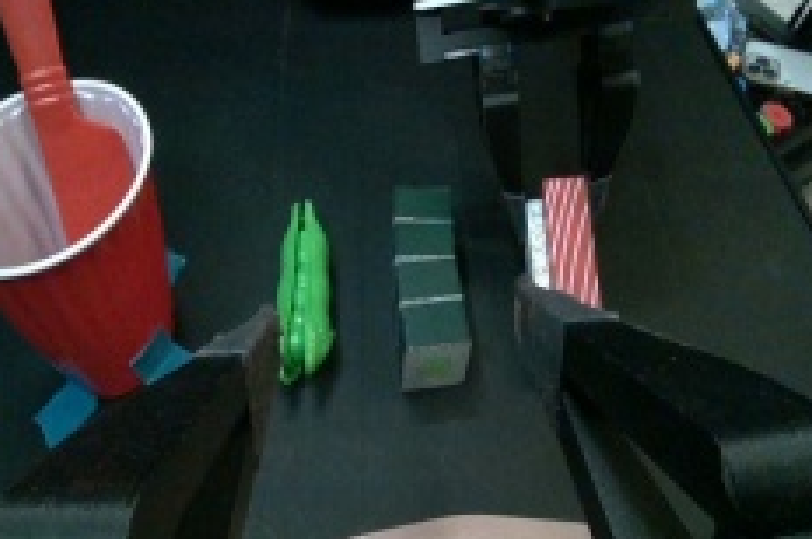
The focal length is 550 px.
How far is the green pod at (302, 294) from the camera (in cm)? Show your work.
Physical size ~ 3.3 cm
Opposite edges: (278, 294), (334, 294)
Size in pixels = 334 - 278 = 56 px
Depth = focal length * physical size / size in pixels = 550 * 3.3 / 56 = 32.4 cm
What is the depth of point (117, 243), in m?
0.255
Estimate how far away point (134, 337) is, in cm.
28.9
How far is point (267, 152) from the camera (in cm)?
41.5
